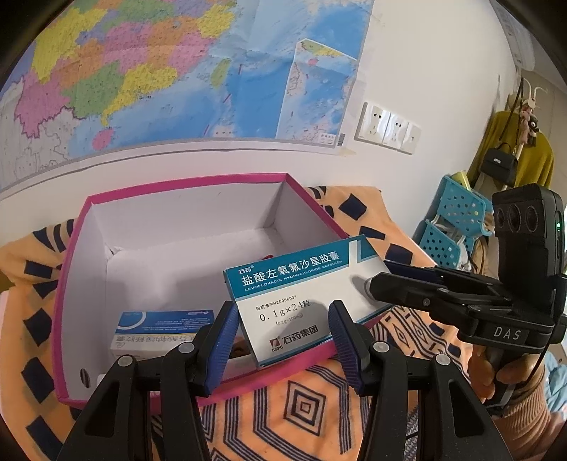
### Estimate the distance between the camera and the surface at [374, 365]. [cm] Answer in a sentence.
The depth is 6.8 centimeters.

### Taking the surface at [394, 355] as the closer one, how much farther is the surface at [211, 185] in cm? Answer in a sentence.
The surface at [211, 185] is farther by 20.1 centimeters.

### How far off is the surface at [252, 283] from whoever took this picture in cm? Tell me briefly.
12.4 centimeters.

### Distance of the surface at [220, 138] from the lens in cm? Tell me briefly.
Depth: 28.6 centimeters.

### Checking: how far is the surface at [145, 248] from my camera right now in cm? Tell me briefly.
Approximately 27.7 centimeters.

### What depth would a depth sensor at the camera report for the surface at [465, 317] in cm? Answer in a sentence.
The camera is 9.8 centimeters from the surface at [465, 317].

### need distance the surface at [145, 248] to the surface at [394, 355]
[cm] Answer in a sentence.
That's roughly 32.7 centimeters.

